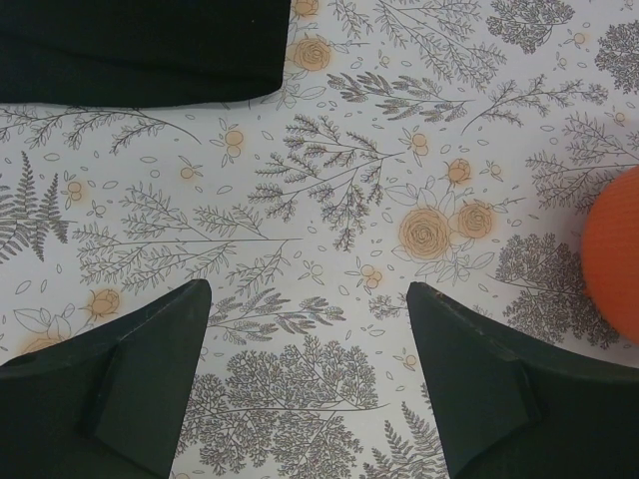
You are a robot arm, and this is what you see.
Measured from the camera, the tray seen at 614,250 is 9.9 inches away.
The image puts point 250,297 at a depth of 10.9 inches.
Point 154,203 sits 10.9 inches from the camera.
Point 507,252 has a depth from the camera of 11.6 inches.
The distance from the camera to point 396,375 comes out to 11.1 inches.
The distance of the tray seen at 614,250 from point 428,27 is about 8.3 inches.
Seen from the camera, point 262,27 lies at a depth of 10.8 inches.
